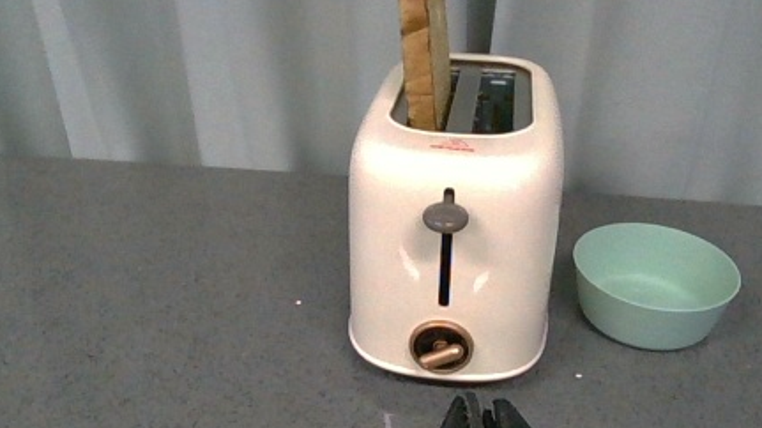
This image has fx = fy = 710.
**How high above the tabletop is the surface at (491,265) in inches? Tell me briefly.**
It's 4.1 inches up.

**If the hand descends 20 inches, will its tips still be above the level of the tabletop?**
no

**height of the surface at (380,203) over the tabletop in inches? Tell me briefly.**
Its height is 5.3 inches.

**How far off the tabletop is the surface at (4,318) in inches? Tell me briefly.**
It's 0.0 inches up.

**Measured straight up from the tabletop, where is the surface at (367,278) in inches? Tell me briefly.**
It's 3.2 inches up.

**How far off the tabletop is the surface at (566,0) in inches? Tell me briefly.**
Its height is 7.5 inches.

